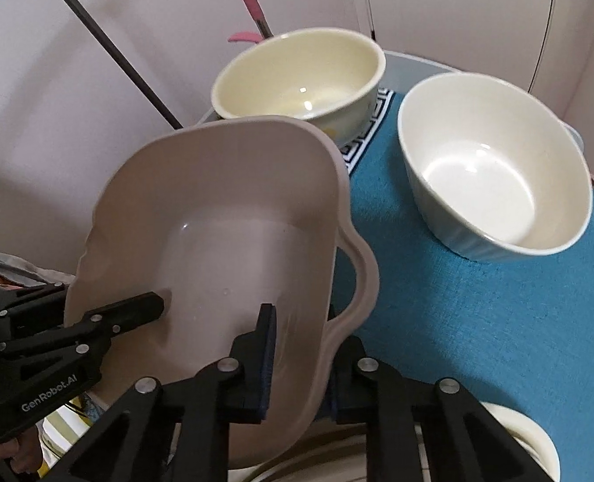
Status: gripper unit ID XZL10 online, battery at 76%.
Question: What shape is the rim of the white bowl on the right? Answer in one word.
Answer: Round

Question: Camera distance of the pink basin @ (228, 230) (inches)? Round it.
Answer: Approximately 7 inches.

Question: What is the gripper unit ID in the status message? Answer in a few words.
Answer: XZL10

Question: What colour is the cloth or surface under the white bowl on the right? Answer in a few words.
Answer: Blue

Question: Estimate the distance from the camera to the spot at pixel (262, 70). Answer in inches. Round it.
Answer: About 7 inches.

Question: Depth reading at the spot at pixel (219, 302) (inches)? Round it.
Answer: Looks like 6 inches.

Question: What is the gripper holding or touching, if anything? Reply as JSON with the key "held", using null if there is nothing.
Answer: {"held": "pinkish-brown basin with a handle"}

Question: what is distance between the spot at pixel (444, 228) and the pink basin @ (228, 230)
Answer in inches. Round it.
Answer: I'd say 5 inches.

